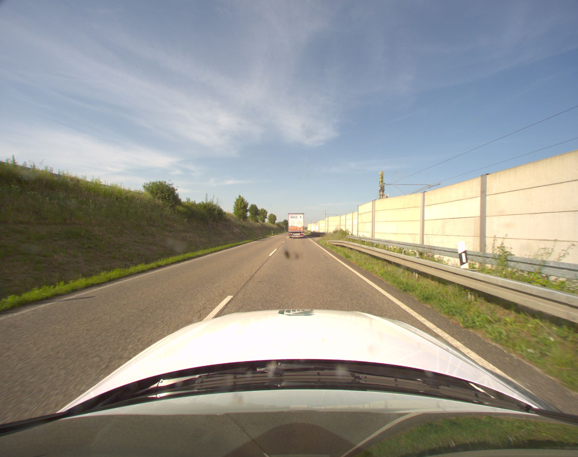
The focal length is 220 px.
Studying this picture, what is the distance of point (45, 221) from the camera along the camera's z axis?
969 cm

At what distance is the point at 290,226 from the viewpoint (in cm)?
3416

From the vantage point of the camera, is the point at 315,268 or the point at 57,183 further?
the point at 57,183

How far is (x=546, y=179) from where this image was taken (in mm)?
8010

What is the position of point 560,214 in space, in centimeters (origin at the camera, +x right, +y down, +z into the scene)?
(936, -43, 758)

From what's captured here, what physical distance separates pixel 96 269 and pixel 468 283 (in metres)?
12.1

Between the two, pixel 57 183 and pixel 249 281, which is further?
pixel 57 183

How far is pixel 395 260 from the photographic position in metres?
6.89

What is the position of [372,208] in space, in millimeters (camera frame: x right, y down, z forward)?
(7562, -1751, 20470)

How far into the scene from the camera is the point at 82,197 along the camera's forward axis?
13632mm

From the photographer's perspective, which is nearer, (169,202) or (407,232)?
(407,232)

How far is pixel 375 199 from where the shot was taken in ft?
66.7

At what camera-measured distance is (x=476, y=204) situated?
11088mm

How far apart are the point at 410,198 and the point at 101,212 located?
21179 millimetres

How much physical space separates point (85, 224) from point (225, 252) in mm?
7286

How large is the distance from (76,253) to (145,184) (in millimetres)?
16492

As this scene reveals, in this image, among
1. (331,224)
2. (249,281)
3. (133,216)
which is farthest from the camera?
(331,224)

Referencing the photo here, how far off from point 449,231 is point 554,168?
575 cm

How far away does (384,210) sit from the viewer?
18.5 metres

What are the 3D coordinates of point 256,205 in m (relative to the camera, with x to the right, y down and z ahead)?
(-11.74, -6.80, 69.04)

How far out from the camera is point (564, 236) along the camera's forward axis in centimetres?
744

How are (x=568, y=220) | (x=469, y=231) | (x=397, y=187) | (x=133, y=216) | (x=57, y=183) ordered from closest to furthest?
(x=568, y=220)
(x=469, y=231)
(x=57, y=183)
(x=133, y=216)
(x=397, y=187)

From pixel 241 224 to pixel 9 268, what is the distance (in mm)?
36647
